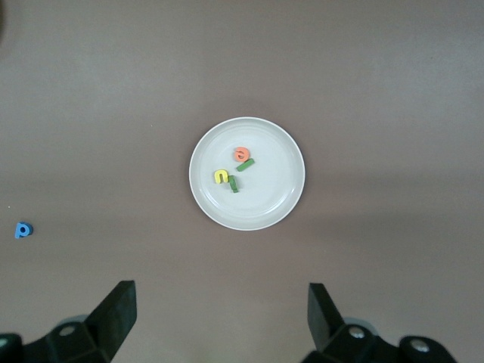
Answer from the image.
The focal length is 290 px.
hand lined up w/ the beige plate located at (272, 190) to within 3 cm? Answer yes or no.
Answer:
No
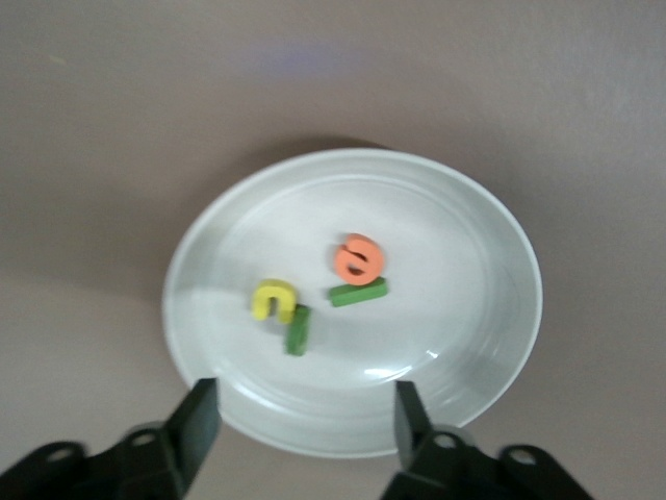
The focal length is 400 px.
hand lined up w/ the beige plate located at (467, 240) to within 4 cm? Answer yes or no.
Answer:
No
